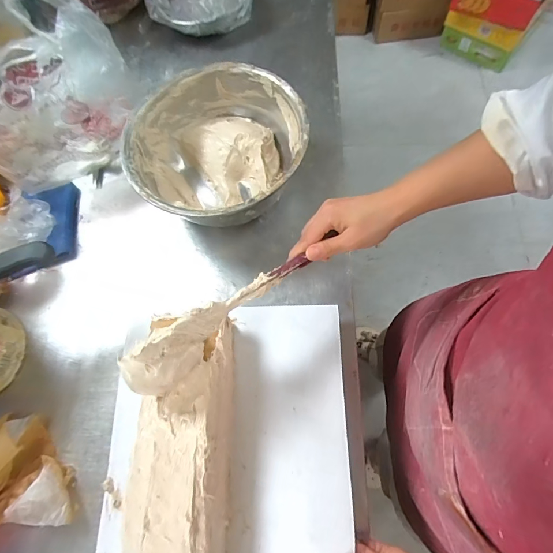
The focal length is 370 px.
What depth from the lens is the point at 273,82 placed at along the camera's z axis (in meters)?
0.543

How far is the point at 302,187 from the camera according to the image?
60.4 centimetres

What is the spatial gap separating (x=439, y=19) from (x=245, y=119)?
4.485ft

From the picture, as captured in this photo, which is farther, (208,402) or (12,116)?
(12,116)

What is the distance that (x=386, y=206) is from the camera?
1.282 feet

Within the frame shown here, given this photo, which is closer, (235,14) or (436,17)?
(235,14)

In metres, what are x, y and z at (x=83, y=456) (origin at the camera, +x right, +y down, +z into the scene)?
(-0.247, 0.230, 0.471)

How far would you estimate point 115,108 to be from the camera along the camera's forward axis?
21.33 inches

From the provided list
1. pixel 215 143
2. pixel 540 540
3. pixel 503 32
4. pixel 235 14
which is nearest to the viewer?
pixel 540 540

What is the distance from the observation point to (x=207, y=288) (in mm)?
547

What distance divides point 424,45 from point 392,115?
377mm

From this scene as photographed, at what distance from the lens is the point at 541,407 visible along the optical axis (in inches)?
10.37

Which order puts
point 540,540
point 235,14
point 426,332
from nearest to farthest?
point 540,540 → point 426,332 → point 235,14

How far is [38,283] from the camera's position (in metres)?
0.560

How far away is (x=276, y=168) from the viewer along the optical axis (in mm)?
595

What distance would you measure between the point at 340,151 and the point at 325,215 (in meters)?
0.271

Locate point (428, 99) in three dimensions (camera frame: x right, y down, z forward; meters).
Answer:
(0.596, -0.693, 1.444)

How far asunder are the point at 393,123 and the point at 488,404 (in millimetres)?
1369

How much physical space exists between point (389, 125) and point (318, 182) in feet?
3.352

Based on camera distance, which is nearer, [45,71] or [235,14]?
[45,71]

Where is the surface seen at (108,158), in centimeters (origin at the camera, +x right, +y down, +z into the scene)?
(-27.0, -19.0, 59.2)

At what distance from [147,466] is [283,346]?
0.204 metres

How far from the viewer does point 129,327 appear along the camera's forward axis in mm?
538
